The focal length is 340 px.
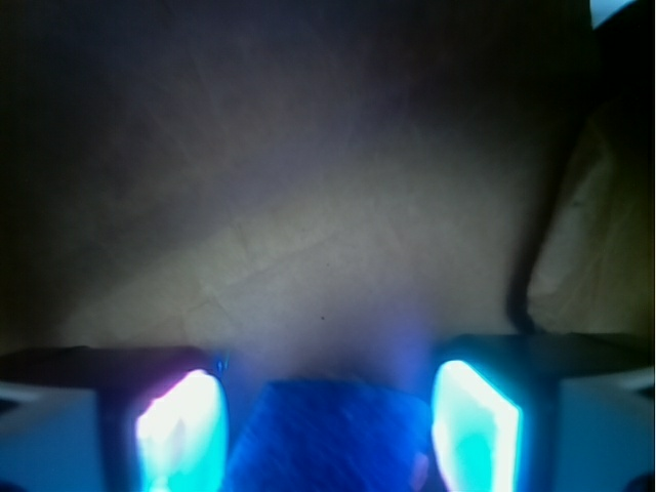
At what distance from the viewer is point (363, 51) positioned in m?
0.073

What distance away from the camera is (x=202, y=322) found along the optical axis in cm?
8.0

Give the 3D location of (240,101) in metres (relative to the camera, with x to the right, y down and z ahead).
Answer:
(-0.016, -0.034, 0.076)

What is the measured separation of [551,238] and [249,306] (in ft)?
0.239

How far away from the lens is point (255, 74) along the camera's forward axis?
0.243ft

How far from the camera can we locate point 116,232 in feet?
0.265

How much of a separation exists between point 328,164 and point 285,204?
1.3 cm

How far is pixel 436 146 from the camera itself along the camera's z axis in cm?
7.7

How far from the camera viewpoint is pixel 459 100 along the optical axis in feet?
0.251

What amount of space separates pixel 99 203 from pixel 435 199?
0.080 meters

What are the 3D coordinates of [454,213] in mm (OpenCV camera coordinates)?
(33, -9, 76)

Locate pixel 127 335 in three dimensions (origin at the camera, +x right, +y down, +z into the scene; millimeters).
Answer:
(-45, 21, 81)

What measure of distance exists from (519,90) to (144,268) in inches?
3.88

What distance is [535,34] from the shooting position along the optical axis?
0.072 meters

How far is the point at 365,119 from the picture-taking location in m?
0.076

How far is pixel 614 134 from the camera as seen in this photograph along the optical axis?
7.2 cm

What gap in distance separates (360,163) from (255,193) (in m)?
0.025

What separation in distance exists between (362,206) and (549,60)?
2.24 inches
